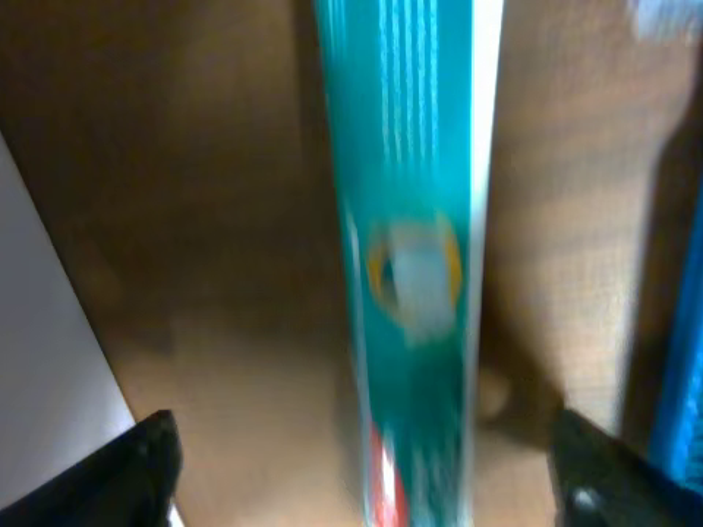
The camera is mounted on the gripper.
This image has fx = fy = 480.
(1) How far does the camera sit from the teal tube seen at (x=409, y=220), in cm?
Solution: 7.1 cm
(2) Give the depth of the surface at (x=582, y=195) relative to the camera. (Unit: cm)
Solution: 8.2 cm
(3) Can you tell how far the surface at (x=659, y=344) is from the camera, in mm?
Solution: 87 mm
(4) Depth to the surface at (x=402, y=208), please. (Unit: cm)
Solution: 7.1 cm
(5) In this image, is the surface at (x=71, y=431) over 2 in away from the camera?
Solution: yes
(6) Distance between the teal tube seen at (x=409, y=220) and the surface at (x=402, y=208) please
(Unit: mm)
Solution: 2 mm
